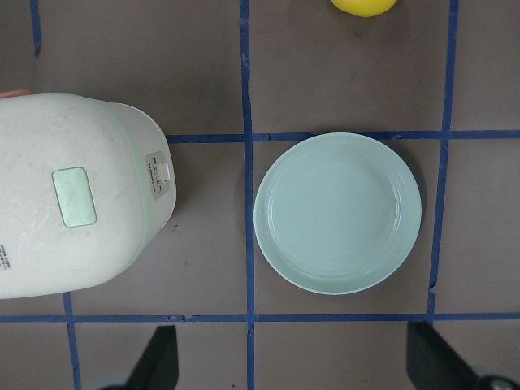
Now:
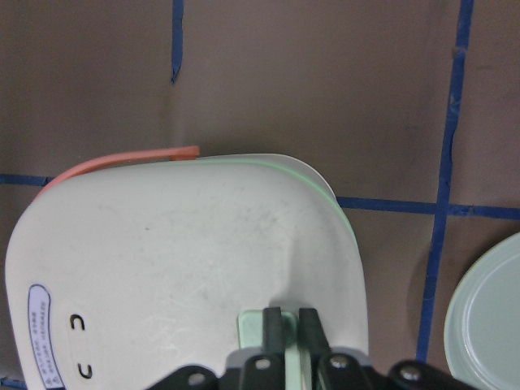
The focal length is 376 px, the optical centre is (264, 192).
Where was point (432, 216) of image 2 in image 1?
[242, 143]
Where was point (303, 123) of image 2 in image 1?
[141, 82]
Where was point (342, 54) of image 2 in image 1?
[162, 28]
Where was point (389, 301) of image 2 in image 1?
[222, 210]
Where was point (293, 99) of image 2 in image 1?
[131, 63]
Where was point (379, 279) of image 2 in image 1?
[212, 194]
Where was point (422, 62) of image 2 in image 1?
[219, 30]
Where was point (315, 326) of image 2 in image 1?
on the gripper
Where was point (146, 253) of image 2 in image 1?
out of view
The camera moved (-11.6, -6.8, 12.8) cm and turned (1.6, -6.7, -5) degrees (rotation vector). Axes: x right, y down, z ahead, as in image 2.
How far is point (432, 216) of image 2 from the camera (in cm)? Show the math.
Match in image 1: (242, 143)
Lens distortion: small
Corrected for the turn = (242, 143) rotated by (-1.6, 6.7, 5) degrees = (290, 154)
Parallax in x = 290 − 432 = -142 px
Pixels from centre = 290 − 264 = 26 px
Depth = (focal length × move right − pixels from centre × move ahead) ÷ parallax = (376 × (-11.6) − 26 × 12.8) ÷ (-142) = (-4361.6 − 332.8) ÷ (-142) = -4694.4 ÷ (-142) = 33.1 cm
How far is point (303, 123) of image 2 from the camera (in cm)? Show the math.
Match in image 1: (141, 82)
Lens distortion: small
Corrected for the turn = (141, 82) rotated by (-1.6, 6.7, 5) degrees = (198, 88)
Parallax in x = 198 − 303 = -105 px
Pixels from centre = 198 − 264 = -66 px
Depth = (focal length × move right − pixels from centre × move ahead) ÷ parallax = (376 × (-11.6) − (-66) × 12.8) ÷ (-105) = (-4361.6 − (-844.8)) ÷ (-105) = -3516.8 ÷ (-105) = 33.5 cm
